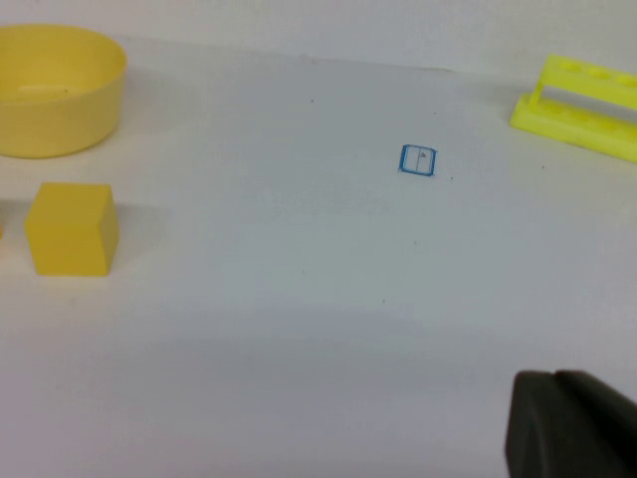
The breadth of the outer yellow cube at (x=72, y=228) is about 5.0 centimeters.
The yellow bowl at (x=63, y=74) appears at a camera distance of 46.6 centimeters.
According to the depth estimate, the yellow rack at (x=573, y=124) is 47.8 centimeters from the camera.
